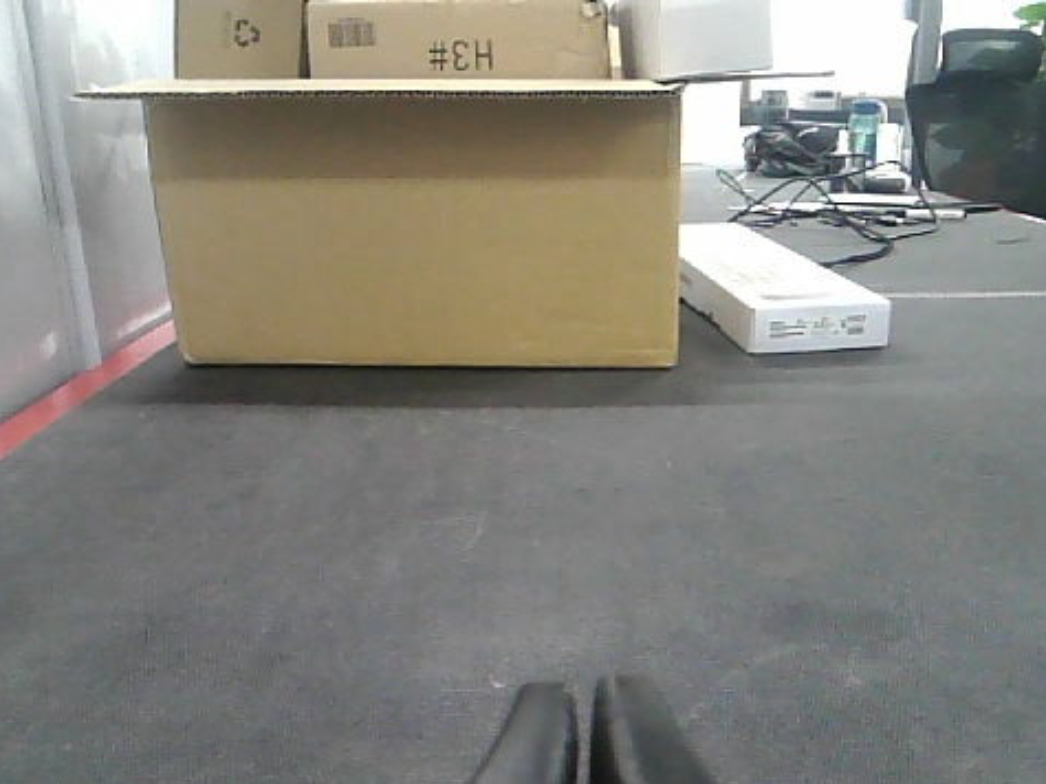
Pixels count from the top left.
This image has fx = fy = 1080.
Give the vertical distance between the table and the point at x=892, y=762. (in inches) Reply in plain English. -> Its height is 0.0 inches.
